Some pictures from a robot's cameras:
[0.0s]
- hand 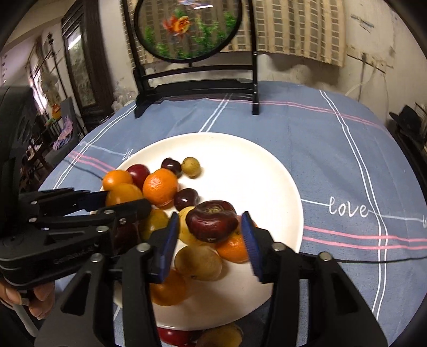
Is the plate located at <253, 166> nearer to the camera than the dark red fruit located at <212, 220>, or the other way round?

The dark red fruit

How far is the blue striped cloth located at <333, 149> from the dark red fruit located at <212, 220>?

About 258 mm

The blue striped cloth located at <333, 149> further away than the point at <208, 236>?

Yes

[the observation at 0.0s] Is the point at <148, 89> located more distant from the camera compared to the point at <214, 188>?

Yes

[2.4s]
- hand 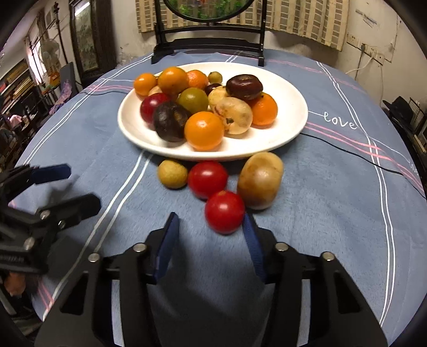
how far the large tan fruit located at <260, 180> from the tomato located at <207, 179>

About 40 mm

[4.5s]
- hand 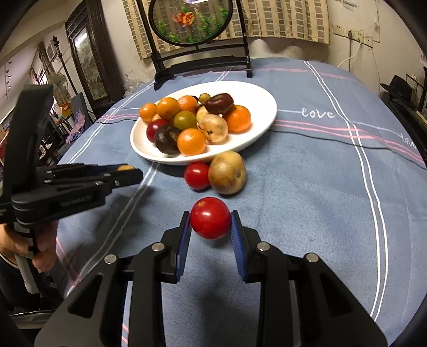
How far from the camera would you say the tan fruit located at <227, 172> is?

About 156 mm

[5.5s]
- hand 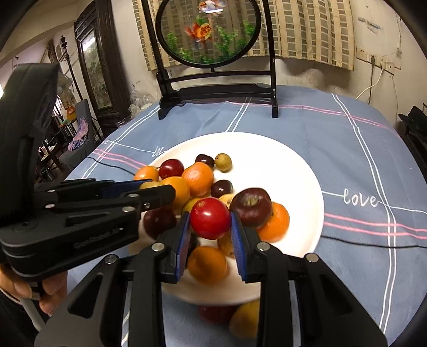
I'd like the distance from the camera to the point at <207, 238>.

About 109 mm

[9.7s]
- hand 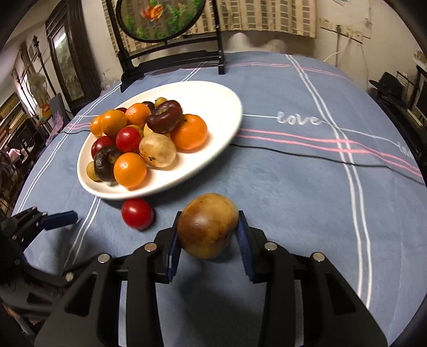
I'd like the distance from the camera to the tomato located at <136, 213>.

About 132 mm

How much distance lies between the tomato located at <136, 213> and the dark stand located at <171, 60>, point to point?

About 506 mm

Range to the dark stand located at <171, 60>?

About 429 mm

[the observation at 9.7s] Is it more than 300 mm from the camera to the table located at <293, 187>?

No

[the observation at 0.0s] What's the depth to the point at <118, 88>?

About 1223 mm

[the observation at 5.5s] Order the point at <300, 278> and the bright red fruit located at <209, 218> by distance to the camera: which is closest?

The point at <300, 278>

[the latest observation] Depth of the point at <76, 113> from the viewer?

About 1300 mm

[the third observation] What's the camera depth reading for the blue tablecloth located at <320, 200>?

About 147 mm

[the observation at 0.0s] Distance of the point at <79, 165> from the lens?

About 295 mm

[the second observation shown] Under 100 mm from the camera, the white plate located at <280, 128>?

No

